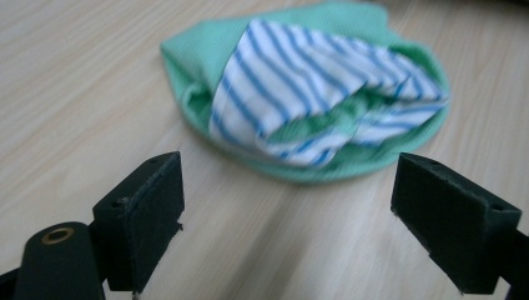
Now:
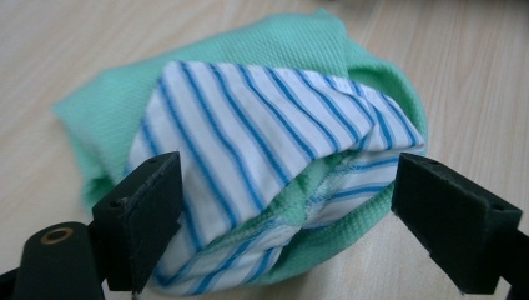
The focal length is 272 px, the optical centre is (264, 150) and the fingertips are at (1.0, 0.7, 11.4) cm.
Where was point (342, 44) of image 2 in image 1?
[383, 23]
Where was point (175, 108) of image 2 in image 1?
[259, 46]
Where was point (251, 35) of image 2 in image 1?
[314, 8]
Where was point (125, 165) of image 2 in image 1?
[220, 79]
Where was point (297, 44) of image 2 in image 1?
[349, 20]
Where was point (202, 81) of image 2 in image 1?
[278, 34]
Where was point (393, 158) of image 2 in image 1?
[421, 108]
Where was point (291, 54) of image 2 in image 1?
[345, 23]
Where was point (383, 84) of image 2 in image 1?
[415, 60]
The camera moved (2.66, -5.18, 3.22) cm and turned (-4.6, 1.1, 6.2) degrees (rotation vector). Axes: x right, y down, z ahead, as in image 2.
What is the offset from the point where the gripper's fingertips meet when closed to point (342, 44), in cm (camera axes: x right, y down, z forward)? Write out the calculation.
Same point in image 1: (383, 23)
Lens distortion: small
Corrected for the turn = (383, 23) rotated by (4.6, -1.1, -6.2) degrees = (366, -16)
Parallax in y = -16 − 44 = -60 px
Pixels from centre = -16 − 150 = -166 px
Depth = (focal length × move down − pixels from centre × move ahead) / parallax = (272 × (-5.18) − (-166) × 3.22) / (-60) = (-1408.96 − (-534.52)) / (-60) = -874.44 / (-60) = 14.6 cm
Right of the camera = (x − centre x) × depth / focal length = (342 − 264) × 14.6 / 272 = 4.2 cm
Down from the camera = (y − centre y) × depth / focal length = (44 − 150) × 14.6 / 272 = -5.7 cm
From the fingertips = (right, down, depth) − fingertips = (4.2, -5.7, 14.6) − (1.0, 0.7, 11.4) = (3.2, -6.4, 3.2) cm
Between the fingers? no
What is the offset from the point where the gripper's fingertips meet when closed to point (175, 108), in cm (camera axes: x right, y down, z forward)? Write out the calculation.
Same point in image 1: (259, 46)
Lens distortion: small
Corrected for the turn = (259, 46) rotated by (4.6, -1.1, -6.2) degrees = (241, 22)
Parallax in y = 22 − 108 = -86 px
Pixels from centre = 22 − 150 = -128 px
Depth = (focal length × move down − pixels from centre × move ahead) / parallax = (272 × (-5.18) − (-128) × 3.22) / (-86) = (-1408.96 − (-412.16)) / (-86) = -996.8 / (-86) = 11.6 cm
Right of the camera = (x − centre x) × depth / focal length = (175 − 264) × 11.6 / 272 = -3.8 cm
Down from the camera = (y − centre y) × depth / focal length = (108 − 150) × 11.6 / 272 = -1.8 cm
From the fingertips = (right, down, depth) − fingertips = (-3.8, -1.8, 11.6) − (1.0, 0.7, 11.4) = (-4.8, -2.5, 0.2) cm
Between the fingers? no
